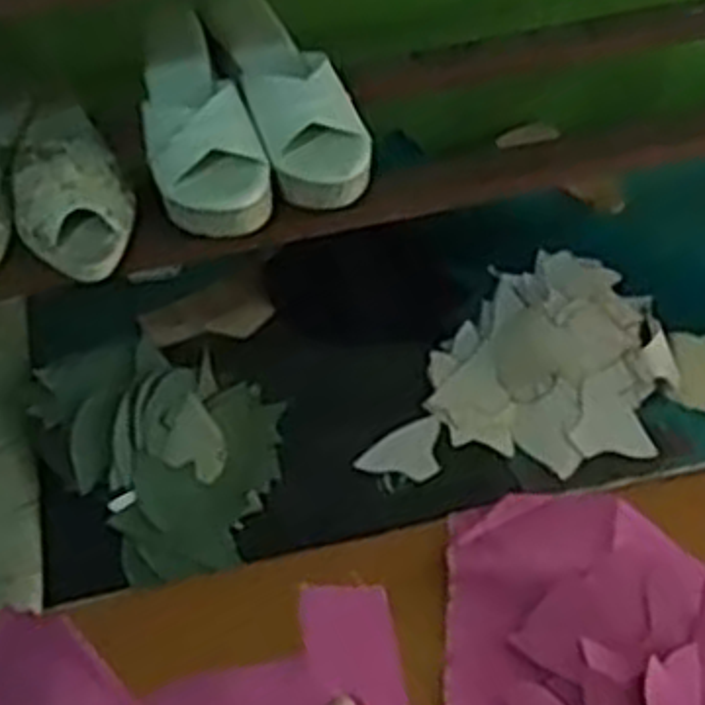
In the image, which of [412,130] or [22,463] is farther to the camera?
[412,130]

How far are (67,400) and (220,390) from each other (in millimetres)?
143

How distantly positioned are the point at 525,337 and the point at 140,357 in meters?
0.34

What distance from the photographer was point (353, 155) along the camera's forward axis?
95.2cm

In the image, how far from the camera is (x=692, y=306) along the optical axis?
112.9 cm

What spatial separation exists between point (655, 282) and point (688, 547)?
0.30 m

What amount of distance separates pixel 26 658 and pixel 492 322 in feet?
1.66

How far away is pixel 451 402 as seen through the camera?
1118 millimetres

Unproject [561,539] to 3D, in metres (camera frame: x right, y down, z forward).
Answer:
(0.148, 0.133, 0.913)

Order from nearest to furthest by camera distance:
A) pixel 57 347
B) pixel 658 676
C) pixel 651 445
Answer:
1. pixel 658 676
2. pixel 651 445
3. pixel 57 347

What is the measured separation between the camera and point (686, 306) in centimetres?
113.0

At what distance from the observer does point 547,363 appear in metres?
1.10

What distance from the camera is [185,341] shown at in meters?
1.19

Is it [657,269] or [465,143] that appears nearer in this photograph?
[657,269]

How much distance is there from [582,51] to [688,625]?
52.0cm

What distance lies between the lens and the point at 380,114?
4.352 ft

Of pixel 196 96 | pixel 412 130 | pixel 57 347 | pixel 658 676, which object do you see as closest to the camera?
pixel 658 676

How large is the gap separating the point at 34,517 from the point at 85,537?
0.04 meters

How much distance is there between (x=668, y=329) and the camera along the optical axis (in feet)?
3.68

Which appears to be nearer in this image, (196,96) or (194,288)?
(196,96)

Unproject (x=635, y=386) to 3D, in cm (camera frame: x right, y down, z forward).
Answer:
(24.1, 2.9, 108.6)

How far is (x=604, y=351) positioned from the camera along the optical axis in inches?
42.80

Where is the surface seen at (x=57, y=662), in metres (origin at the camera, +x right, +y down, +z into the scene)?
(-0.195, 0.204, 0.843)
